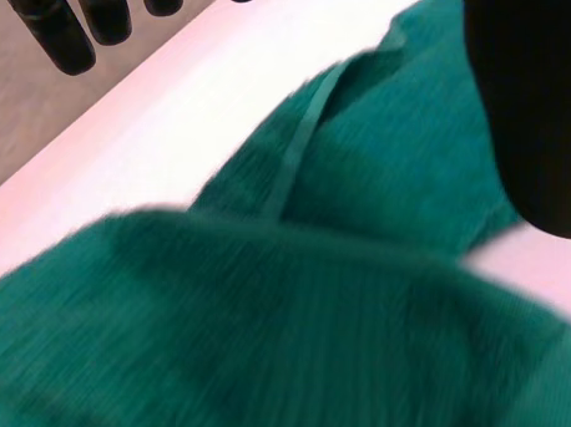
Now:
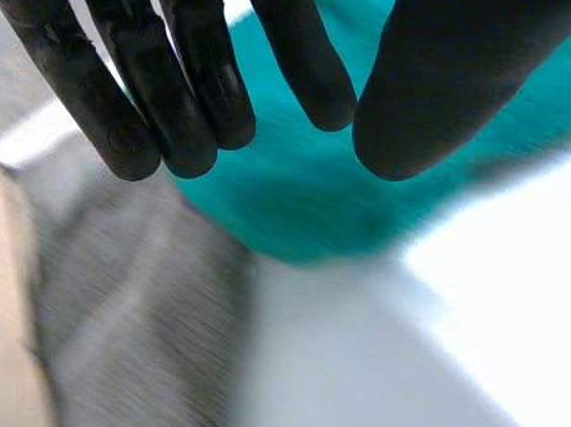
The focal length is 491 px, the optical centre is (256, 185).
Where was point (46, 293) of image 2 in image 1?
out of view
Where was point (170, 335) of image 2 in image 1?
out of view
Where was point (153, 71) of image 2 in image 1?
moved
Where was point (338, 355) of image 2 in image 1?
out of view
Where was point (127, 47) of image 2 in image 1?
moved
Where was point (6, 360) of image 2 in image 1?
out of view
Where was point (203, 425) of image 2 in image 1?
out of view
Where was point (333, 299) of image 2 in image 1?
out of view
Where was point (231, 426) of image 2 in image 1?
out of view
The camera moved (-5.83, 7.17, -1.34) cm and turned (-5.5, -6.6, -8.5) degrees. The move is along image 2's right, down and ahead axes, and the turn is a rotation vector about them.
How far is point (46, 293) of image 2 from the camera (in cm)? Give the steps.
Match in image 1: out of view, so can't triangulate
Depth ≈ 21.5 cm
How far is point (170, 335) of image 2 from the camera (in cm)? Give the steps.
Match in image 1: out of view, so can't triangulate
Depth ≈ 17.9 cm
